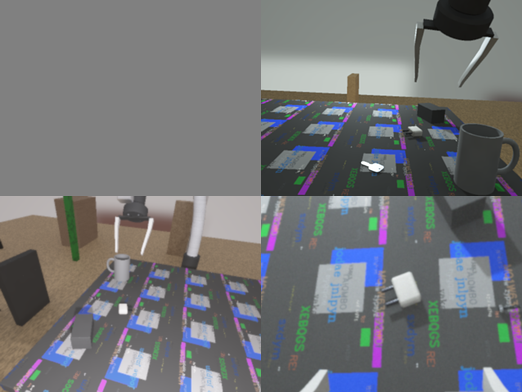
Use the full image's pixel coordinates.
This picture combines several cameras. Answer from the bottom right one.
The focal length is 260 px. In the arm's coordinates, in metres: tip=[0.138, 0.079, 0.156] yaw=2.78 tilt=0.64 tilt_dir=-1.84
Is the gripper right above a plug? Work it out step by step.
Plug: pixel (404, 290)
Spot straight below the gripper: (424, 384)
Gap right in the picture ≈ -0.022 m
Gap up in the picture ≈ 0.106 m
Picture right, in the arm's axes = (cos(yaw), sin(yaw)) = (cos(2.78), sin(2.78)) = (-0.935, 0.354)
Picture up, in the arm's axes = (-sin(yaw), cos(yaw)) = (-0.354, -0.935)
Move = gap right × picture right + gap up × picture up = -0.022 × (-0.935, 0.354) + 0.106 × (-0.354, -0.935) = (-0.017, -0.107) m
New position = tip + move = (0.138, 0.079) + (-0.017, -0.107) = (0.121, -0.028) m
Distance to move = √((-0.017)² + (-0.107)²) = 0.108 m
Lined up (within 0.02 m)? 0.108 ≥ 0.02, so no
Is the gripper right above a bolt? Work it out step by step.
Bolt: pixel (502, 308)
Spot straight below the gripper: (424, 384)
Gap right in the picture ≈ 0.092 m
Gap up in the picture ≈ 0.082 m
Picture right, in the arm's axes = (cos(yaw), sin(yaw)) = (cos(2.78), sin(2.78)) = (-0.935, 0.354)
Picture up, in the arm's axes = (-sin(yaw), cos(yaw)) = (-0.354, -0.935)
Move = gap right × picture right + gap up × picture up = 0.092 × (-0.935, 0.354) + 0.082 × (-0.354, -0.935) = (-0.115, -0.044) m
New position = tip + move = (0.138, 0.079) + (-0.115, -0.044) = (0.023, 0.035) m
Distance to move = √((-0.115)² + (-0.044)²) = 0.123 m
Lined up (within 0.02 m)? 0.123 ≥ 0.02, so no
